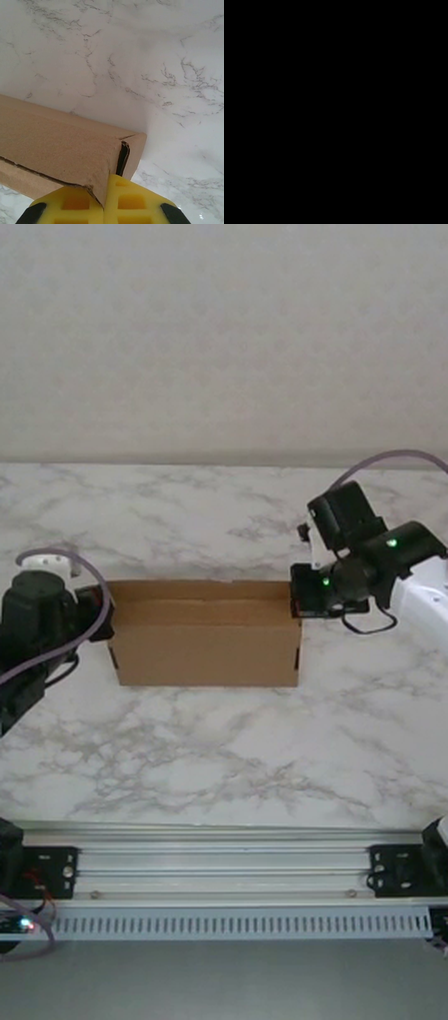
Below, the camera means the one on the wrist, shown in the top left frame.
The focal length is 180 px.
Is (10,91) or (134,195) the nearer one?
(134,195)

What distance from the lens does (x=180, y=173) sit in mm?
257

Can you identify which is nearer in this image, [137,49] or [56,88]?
[137,49]

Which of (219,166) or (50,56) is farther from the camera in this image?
(50,56)

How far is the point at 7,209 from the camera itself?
0.326 meters

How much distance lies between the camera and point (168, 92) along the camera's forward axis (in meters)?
0.257

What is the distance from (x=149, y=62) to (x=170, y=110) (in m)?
0.074

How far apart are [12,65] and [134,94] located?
0.721 ft

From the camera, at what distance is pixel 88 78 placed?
28.3cm

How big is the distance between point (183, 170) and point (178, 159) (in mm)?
17

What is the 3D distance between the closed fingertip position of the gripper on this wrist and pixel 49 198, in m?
0.033

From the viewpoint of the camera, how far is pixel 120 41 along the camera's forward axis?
0.270 meters

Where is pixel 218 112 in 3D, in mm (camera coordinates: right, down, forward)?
(138, 1, 244)

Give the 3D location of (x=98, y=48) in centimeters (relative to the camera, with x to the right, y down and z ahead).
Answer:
(-2.0, -9.6, 27.8)

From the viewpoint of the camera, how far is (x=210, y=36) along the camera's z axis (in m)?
0.243

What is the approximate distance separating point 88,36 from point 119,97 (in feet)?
0.343

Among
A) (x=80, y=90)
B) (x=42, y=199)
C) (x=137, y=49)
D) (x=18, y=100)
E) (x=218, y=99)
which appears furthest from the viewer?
(x=18, y=100)

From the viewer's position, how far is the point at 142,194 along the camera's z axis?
0.071 metres

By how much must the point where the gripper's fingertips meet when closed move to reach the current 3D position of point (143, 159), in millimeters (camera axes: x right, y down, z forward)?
(49, 33, 175)

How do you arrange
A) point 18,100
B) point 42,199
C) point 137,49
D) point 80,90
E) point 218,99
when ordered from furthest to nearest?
point 18,100
point 80,90
point 137,49
point 218,99
point 42,199

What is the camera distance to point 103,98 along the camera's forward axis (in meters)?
0.279

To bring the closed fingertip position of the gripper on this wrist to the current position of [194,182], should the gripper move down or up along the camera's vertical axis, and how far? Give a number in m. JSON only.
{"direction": "down", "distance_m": 0.060}

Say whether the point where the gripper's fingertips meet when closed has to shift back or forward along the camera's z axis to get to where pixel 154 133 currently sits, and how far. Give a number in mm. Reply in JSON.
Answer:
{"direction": "forward", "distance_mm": 171}

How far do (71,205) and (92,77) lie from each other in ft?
0.751

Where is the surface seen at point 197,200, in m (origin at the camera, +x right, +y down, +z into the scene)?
(0.116, 0.121, 0.253)

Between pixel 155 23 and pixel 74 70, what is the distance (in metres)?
0.137

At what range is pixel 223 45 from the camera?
0.788 ft
